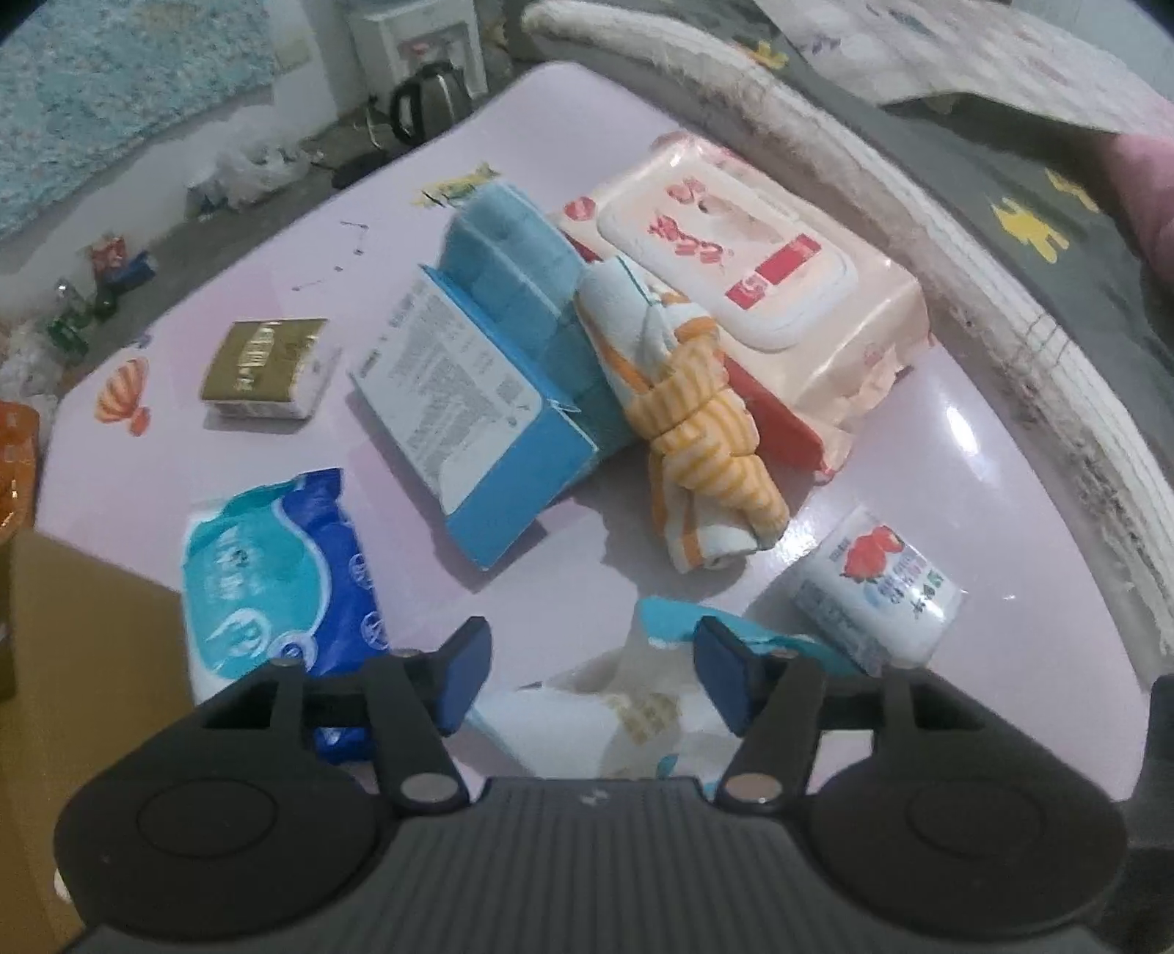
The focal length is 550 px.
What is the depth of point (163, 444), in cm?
26.6
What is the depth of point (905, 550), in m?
0.18
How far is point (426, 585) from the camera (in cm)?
23.1
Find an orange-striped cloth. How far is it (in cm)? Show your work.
Pixel: (719, 505)
Endpoints: (631, 425), (728, 387)
Span in pixels = √((728 − 631)² + (425 − 387)²) = 104 px
Real span ≈ 4.0 cm
Distance = focal length × real span / span in pixels = 550 × 4.0 / 104 = 21.2 cm
